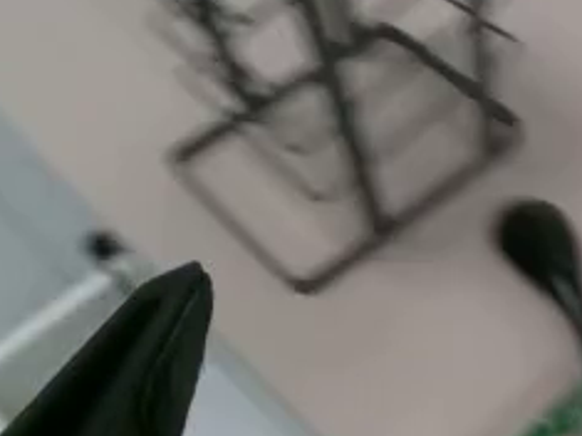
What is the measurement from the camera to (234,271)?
0.41 meters

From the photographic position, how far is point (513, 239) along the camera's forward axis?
0.37 metres

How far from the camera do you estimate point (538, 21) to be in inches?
19.03

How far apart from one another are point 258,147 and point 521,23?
178mm

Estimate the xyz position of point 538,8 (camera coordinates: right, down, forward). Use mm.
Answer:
(152, -130, 491)

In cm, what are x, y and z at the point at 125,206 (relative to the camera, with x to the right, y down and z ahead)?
(-8.3, -0.4, 44.8)

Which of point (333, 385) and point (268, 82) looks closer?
point (333, 385)

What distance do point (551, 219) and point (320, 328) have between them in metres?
0.12

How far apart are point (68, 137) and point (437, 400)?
0.858 ft

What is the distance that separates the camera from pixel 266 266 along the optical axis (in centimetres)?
40.7

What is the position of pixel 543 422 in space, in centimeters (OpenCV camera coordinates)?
(9.8, 8.0, 29.9)

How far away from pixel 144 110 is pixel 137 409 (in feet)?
1.33

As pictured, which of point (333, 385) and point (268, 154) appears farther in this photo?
point (268, 154)

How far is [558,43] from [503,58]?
0.04m

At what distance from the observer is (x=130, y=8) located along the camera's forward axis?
55.0cm

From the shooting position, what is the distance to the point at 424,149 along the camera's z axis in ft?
1.42

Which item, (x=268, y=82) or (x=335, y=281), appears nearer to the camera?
(x=335, y=281)

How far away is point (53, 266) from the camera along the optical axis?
4.542 ft

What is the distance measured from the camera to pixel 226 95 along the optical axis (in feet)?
1.60

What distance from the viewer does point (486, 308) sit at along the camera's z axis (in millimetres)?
369

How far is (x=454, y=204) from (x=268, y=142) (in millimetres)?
109
